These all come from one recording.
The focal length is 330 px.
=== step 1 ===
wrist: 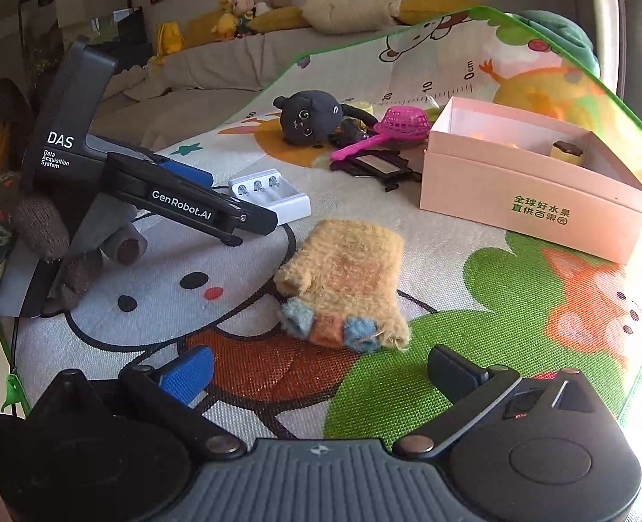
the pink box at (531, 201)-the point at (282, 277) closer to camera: the point at (282, 277)
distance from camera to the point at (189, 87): 166.9 cm
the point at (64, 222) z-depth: 15.0 cm
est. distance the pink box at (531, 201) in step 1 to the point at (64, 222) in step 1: 31.6 cm
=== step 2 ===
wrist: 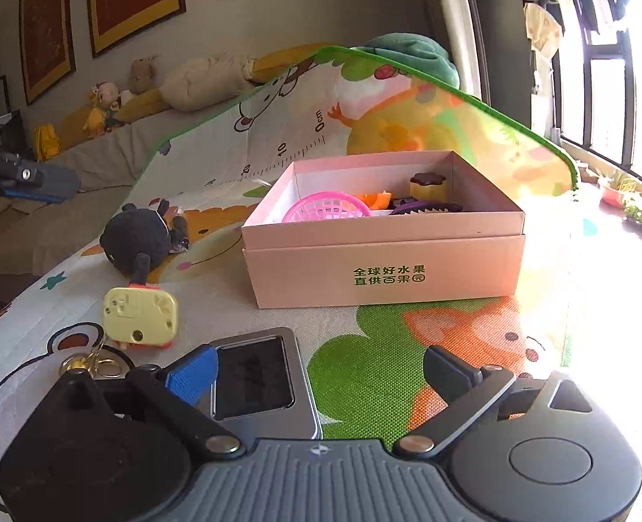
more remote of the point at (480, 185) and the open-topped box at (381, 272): the point at (480, 185)
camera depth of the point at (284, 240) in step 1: 23.8 cm
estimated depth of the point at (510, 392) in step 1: 7.1 cm
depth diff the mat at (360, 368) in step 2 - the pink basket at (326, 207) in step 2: -10.2 cm
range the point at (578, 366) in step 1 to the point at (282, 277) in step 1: 17.7 cm
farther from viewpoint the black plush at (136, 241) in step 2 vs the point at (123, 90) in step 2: the point at (123, 90) in step 2
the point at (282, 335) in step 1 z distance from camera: 16.8 cm
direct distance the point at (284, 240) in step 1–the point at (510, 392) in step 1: 19.0 cm
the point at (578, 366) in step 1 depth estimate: 13.4 cm
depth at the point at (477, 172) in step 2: 28.0 cm
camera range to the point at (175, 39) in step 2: 122.9 cm
